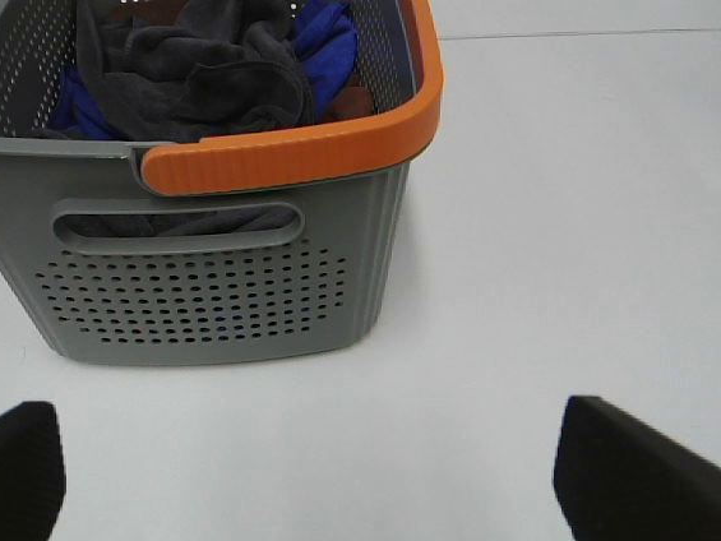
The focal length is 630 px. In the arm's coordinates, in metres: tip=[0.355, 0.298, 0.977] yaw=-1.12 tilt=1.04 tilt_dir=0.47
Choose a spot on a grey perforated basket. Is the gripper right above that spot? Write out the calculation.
Grey perforated basket: at (225, 280)
Spot straight below the gripper: below the picture
Error right in the picture ≈ -0.048 m
Error up in the picture ≈ 0.164 m
Picture right, in the arm's axes = (cos(yaw), sin(yaw)) = (cos(-1.12), sin(-1.12)) = (0.436, -0.900)
Picture up, in the arm's axes = (-sin(yaw), cos(yaw)) = (0.900, 0.436)
Move = error right × picture right + error up × picture up = -0.048 × (0.436, -0.900) + 0.164 × (0.900, 0.436) = (0.127, 0.115) m
Target = tip + move = (0.355, 0.298) + (0.127, 0.115) = (0.482, 0.413) m
Distance to move = √(0.127² + 0.115²) = 0.171 m
Lined up (within 0.02 m)? 0.171 ≥ 0.02, so no
